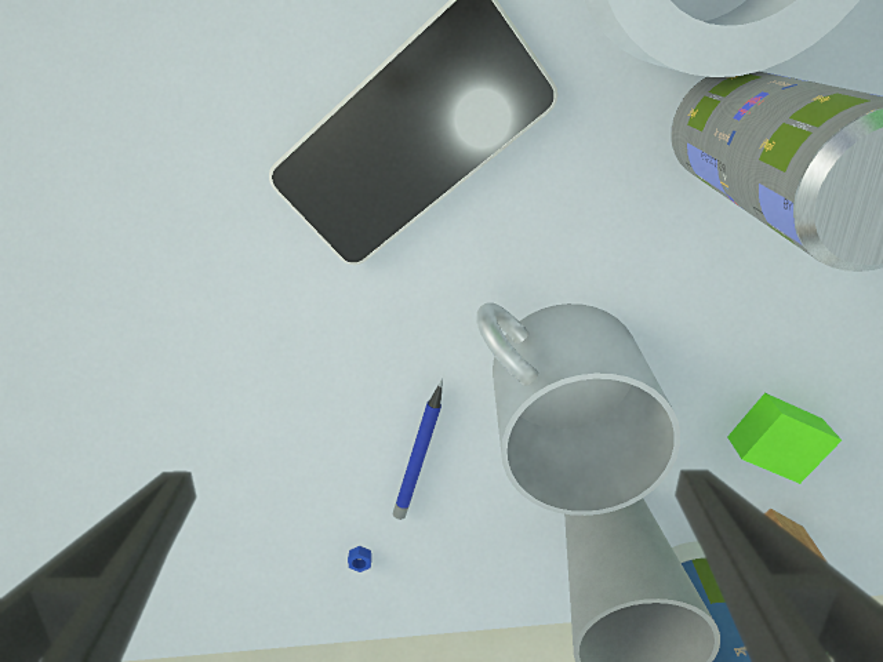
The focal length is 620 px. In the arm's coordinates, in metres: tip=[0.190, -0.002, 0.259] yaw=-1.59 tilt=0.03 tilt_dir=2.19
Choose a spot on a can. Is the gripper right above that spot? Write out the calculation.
Can: at (792, 160)
Going straight down, the gripper lands at: (447, 152)
Error right in the picture ≈ 0.112 m
Error up in the picture ≈ 0.021 m
Picture right, in the arm's axes = (cos(yaw), sin(yaw)) = (cos(-1.59), sin(-1.59)) = (-0.019, -1.000)
Picture up, in the arm's axes = (-sin(yaw), cos(yaw)) = (1.000, -0.019)
Move = error right * picture right + error up * picture up = 0.112 * (-0.019, -1.000) + 0.021 * (1.000, -0.019) = (0.019, -0.112) m
Goal = tip + move = (0.190, -0.002) + (0.019, -0.112) = (0.209, -0.114) m
Length of the move = sqrt(0.019^2 + (-0.112)^2) = 0.114 m
Lined up (within 0.02 m)? 0.114 >= 0.02, so no
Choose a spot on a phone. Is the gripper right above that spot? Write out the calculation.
Phone: at (415, 128)
Going straight down, the gripper lands at: (447, 152)
Error right in the picture ≈ -0.015 m
Error up in the picture ≈ 0.011 m
Picture right, in the arm's axes = (cos(yaw), sin(yaw)) = (cos(-1.59), sin(-1.59)) = (-0.019, -1.000)
Picture up, in the arm's axes = (-sin(yaw), cos(yaw)) = (1.000, -0.019)
Move = error right * picture right + error up * picture up = -0.015 * (-0.019, -1.000) + 0.011 * (1.000, -0.019) = (0.011, 0.015) m
Goal = tip + move = (0.190, -0.002) + (0.011, 0.015) = (0.201, 0.013) m
Length of the move = sqrt(0.011^2 + 0.015^2) = 0.019 m
Lined up (within 0.02 m)? 0.019 < 0.02, so yes
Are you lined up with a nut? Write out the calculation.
Nut: at (358, 563)
Going straight down, the gripper lands at: (447, 152)
Error right in the picture ≈ -0.062 m
Error up in the picture ≈ -0.295 m
Picture right, in the arm's axes = (cos(yaw), sin(yaw)) = (cos(-1.59), sin(-1.59)) = (-0.019, -1.000)
Picture up, in the arm's axes = (-sin(yaw), cos(yaw)) = (1.000, -0.019)
Move = error right * picture right + error up * picture up = -0.062 * (-0.019, -1.000) + (-0.295) * (1.000, -0.019) = (-0.294, 0.068) m
Goal = tip + move = (0.190, -0.002) + (-0.294, 0.068) = (-0.104, 0.066) m
Length of the move = sqrt((-0.294)^2 + 0.068^2) = 0.302 m
Lined up (within 0.02 m)? 0.302 >= 0.02, so no
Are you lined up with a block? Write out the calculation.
Block: at (782, 439)
Going straight down, the gripper lands at: (447, 152)
Error right in the picture ≈ 0.203 m
Error up in the picture ≈ -0.164 m
Picture right, in the arm's axes = (cos(yaw), sin(yaw)) = (cos(-1.59), sin(-1.59)) = (-0.019, -1.000)
Picture up, in the arm's axes = (-sin(yaw), cos(yaw)) = (1.000, -0.019)
Move = error right * picture right + error up * picture up = 0.203 * (-0.019, -1.000) + (-0.164) * (1.000, -0.019) = (-0.168, -0.200) m
Goal = tip + move = (0.190, -0.002) + (-0.168, -0.200) = (0.022, -0.202) m
Length of the move = sqrt((-0.168)^2 + (-0.200)^2) = 0.261 m
Lined up (within 0.02 m)? 0.261 >= 0.02, so no
